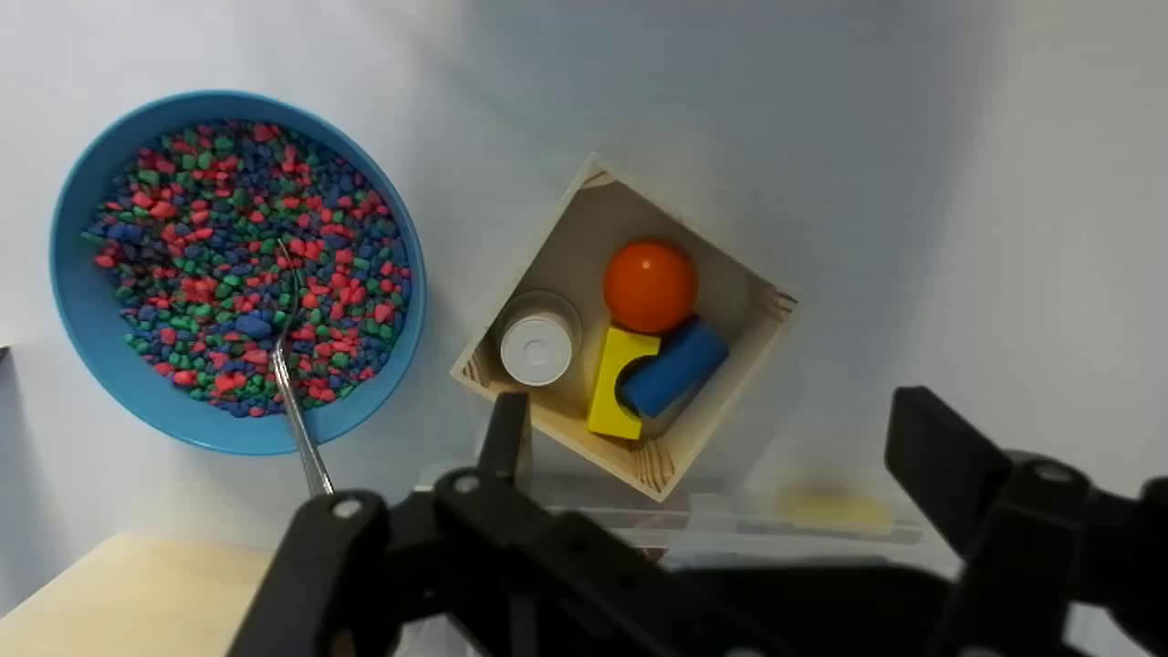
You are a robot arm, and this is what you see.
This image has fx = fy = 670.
If a camera's view just spans the wooden box at <610, 215>, would the white lid at <537, 340> at that same distance fit inside it too?
Yes.
Should the robot plan a narrower path for the wooden box at <610, 215> than for the white lid at <537, 340>?
No.
